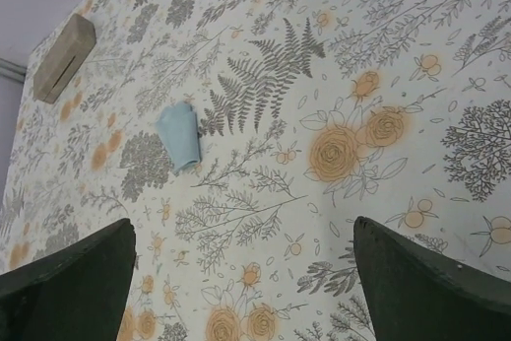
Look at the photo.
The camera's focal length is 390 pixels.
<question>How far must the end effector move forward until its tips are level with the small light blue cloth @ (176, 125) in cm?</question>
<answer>22.9</answer>
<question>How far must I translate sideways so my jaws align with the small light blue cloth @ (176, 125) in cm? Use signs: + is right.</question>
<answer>-7.2</answer>
